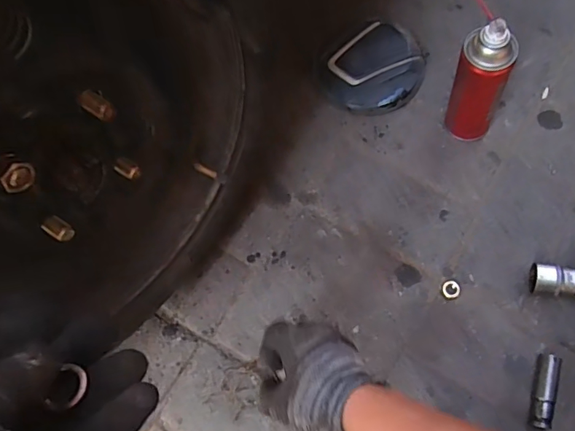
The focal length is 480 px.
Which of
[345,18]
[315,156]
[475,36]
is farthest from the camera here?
[345,18]

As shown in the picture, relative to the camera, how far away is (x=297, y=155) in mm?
648

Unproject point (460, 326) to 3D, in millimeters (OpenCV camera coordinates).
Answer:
(204, 130, 541)

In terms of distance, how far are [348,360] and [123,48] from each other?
293 mm

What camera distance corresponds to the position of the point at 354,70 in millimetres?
645

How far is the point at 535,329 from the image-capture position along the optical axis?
528mm

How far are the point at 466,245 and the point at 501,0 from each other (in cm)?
39.6

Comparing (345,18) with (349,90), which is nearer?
(349,90)

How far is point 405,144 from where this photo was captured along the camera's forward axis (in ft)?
2.072

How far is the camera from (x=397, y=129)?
0.642 m

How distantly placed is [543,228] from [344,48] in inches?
13.85

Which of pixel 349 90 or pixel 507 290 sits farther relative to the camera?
pixel 349 90

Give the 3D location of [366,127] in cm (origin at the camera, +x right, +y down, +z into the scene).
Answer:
(10.9, -11.9, 64.8)

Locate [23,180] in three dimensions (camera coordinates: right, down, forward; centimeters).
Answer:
(-16.2, -2.1, 32.5)

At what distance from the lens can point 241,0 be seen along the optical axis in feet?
1.291

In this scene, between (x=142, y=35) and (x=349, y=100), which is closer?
(x=142, y=35)

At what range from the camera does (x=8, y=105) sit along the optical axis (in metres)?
0.304

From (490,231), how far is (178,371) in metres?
0.408

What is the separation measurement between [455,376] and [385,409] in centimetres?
20.7

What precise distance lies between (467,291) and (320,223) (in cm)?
19.8

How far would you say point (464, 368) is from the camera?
20.65 inches

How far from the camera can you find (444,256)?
0.569 metres

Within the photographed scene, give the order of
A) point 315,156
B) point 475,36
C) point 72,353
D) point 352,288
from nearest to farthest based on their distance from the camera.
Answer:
point 72,353, point 475,36, point 352,288, point 315,156
